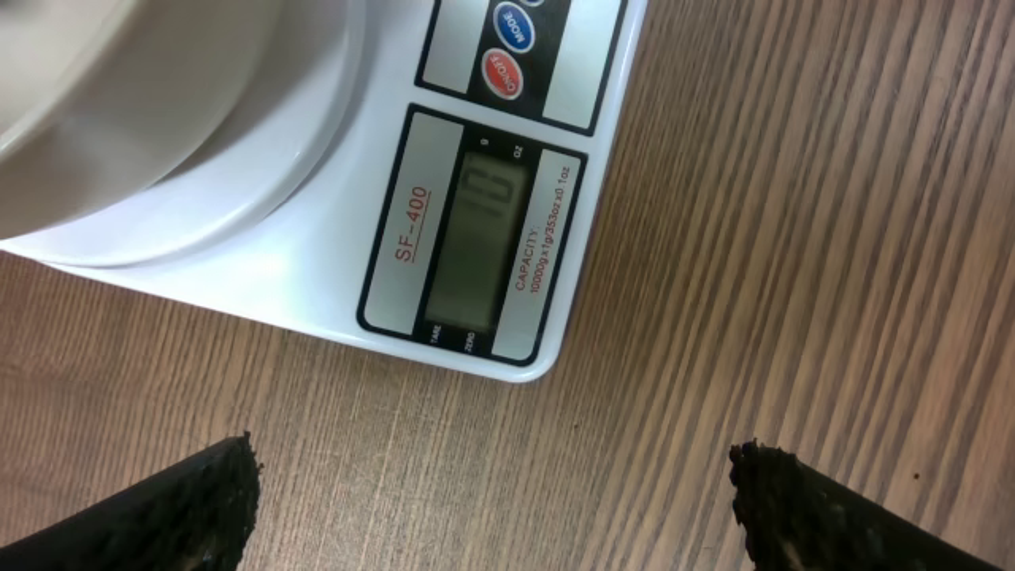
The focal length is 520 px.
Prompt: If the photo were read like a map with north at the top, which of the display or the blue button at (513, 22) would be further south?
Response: the display

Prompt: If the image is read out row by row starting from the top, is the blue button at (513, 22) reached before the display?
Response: yes

